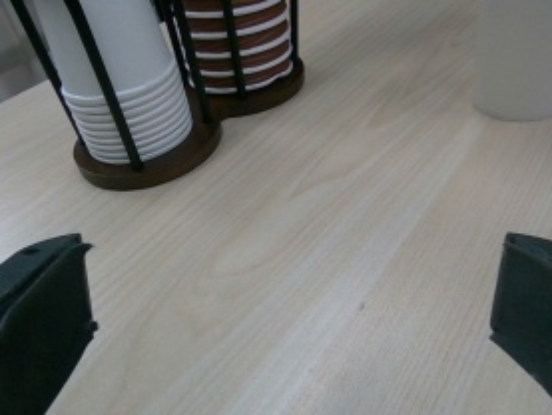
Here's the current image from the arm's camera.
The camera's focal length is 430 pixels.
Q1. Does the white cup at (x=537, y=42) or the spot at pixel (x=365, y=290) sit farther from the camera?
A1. The white cup at (x=537, y=42)

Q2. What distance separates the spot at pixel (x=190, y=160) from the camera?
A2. 28.1 centimetres

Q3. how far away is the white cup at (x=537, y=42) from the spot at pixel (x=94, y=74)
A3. 24.8 centimetres

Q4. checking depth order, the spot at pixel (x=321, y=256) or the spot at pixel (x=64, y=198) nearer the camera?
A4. The spot at pixel (x=321, y=256)

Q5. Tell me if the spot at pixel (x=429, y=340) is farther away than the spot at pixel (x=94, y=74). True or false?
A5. False

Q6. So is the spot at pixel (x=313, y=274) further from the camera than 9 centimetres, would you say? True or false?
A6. True

